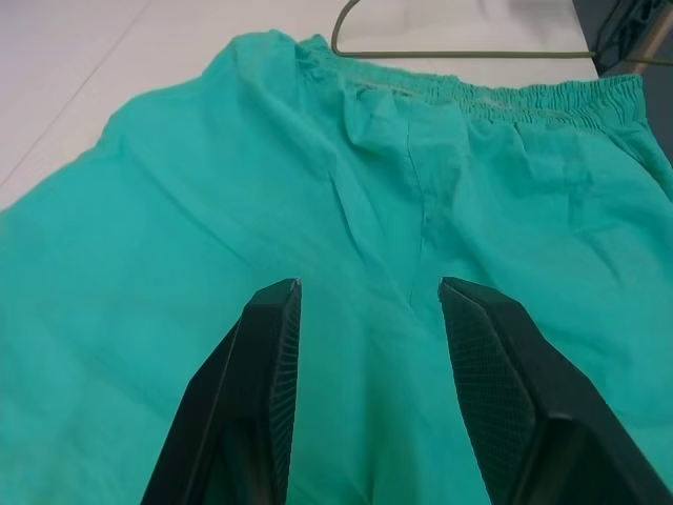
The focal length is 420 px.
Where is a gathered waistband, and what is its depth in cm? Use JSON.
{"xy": [611, 102], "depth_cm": 24.9}
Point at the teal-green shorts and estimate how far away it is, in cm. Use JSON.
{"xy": [368, 181], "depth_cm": 22.9}
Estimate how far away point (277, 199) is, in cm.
22.3
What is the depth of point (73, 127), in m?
0.276
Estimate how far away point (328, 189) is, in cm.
22.3
